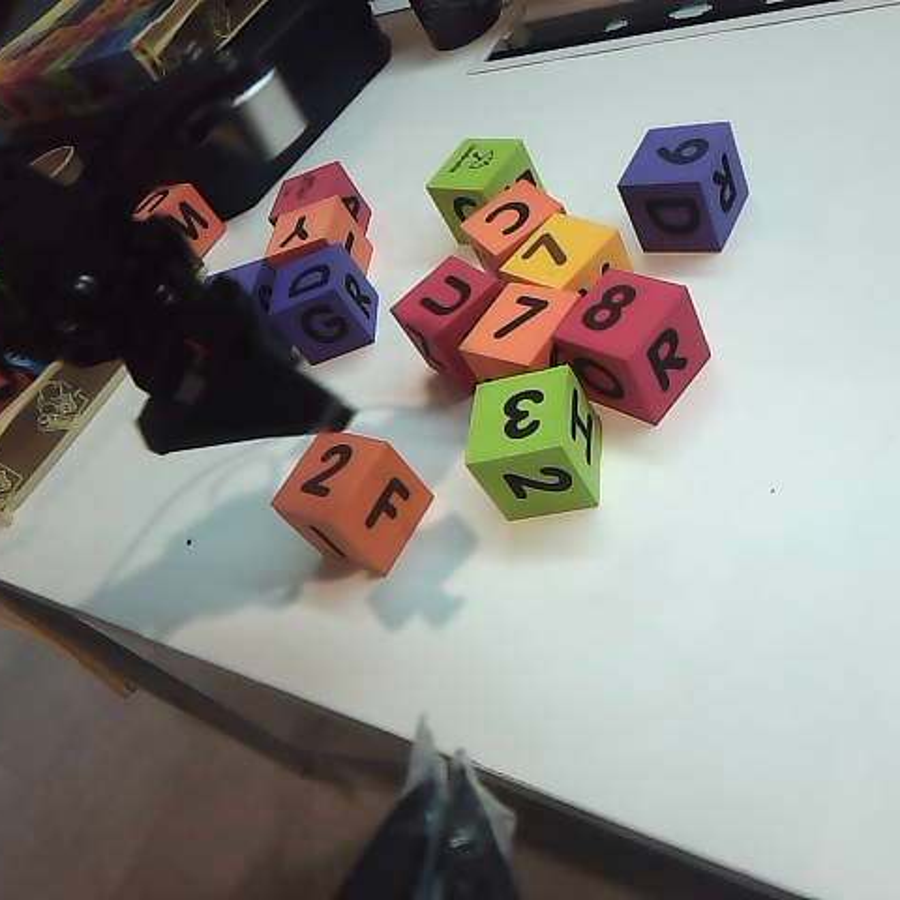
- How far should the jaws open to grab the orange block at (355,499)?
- I'd estimate 7.0 centimeters.
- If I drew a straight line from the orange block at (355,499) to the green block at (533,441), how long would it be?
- Somewhere around 9.5 centimeters.
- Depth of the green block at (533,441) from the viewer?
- Close to 38.5 centimeters.
